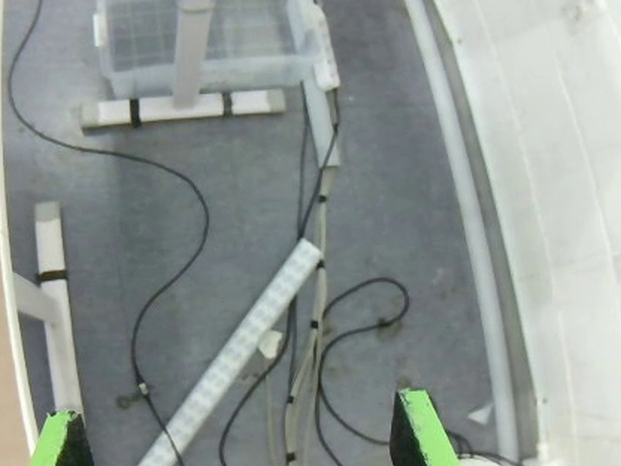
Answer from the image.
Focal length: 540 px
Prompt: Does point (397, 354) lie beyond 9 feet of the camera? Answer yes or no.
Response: no

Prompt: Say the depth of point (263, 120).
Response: Close to 4.4 feet.

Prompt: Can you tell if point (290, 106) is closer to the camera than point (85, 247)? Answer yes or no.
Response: no

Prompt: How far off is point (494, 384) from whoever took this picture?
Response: That's 4.4 feet.

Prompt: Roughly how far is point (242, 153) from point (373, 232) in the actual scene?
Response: Roughly 1.2 feet in a straight line.

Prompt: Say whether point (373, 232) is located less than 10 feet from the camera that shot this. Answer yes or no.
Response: yes

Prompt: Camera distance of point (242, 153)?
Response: Estimated at 4.3 feet.

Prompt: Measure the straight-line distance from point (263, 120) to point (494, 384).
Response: Best guess: 3.0 feet.

